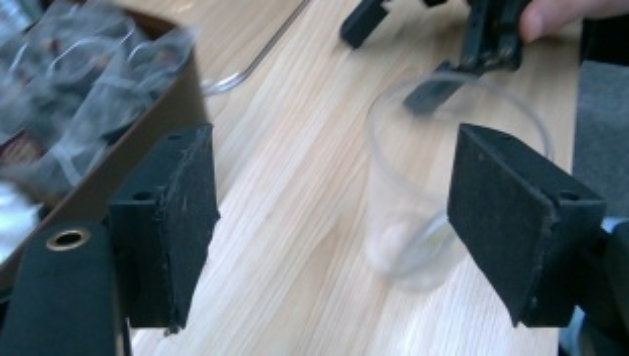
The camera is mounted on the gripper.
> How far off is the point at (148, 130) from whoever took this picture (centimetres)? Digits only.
22.1
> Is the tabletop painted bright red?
No, it has a light wood-grain surface.
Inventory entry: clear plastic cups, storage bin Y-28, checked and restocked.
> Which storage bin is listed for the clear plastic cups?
Bin Y-28
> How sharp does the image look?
It is rather soft and blurry, especially around the clear cup and the packets.
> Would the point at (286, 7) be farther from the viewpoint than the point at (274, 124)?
Yes.
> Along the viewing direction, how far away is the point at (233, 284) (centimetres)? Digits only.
22.9
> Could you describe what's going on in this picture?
Two black gripper fingers reach over a light wood-grain tabletop, with a clear, empty-looking cup between them. On the left is a brown box filled with small wrapped packets, and a thin metal rod or handle lies near it. At the top right, a person's fingertip is visible beside another black mechanical part.
